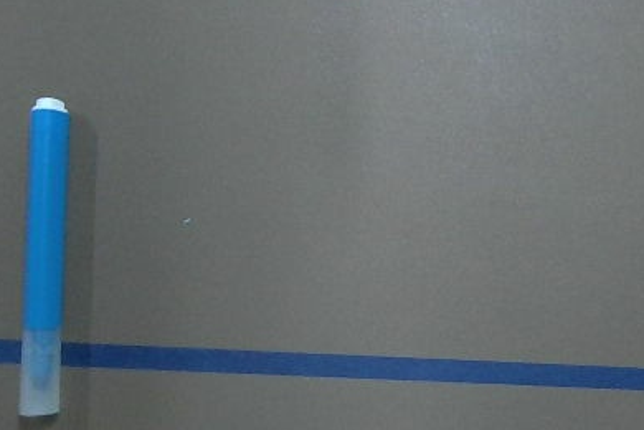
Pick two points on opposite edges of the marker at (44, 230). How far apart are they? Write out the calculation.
Real size ~ 13.3 cm
Endpoints: (38, 416), (50, 97)
Apparent size = sqrt((50 - 38)**2 + (416 - 97)**2) = 319 px
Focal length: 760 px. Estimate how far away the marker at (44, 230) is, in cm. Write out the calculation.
Distance = focal length * real size / apparent size = 760 * 13.3 / 319 = 31.7 cm
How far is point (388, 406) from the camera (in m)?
0.335
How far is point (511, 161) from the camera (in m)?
0.357
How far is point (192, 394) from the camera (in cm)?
32.7
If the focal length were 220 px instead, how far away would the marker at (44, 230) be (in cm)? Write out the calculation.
Distance = focal length * real size / apparent size = 220 * 13.3 / 319 = 9.2 cm
